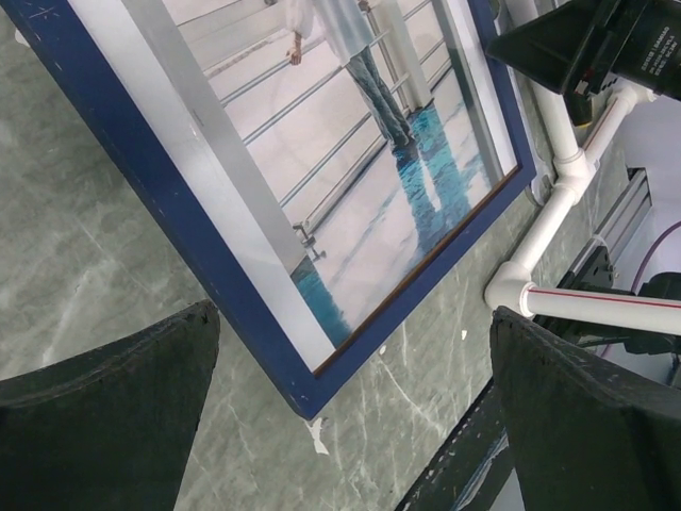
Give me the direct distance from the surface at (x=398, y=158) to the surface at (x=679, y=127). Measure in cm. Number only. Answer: 53.3
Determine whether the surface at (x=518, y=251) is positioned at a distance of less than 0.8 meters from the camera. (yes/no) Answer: Yes
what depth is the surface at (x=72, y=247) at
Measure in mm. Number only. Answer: 238
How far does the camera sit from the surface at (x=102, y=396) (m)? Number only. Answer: 0.088
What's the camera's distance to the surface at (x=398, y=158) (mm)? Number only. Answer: 355
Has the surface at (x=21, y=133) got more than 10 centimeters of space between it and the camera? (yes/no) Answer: Yes
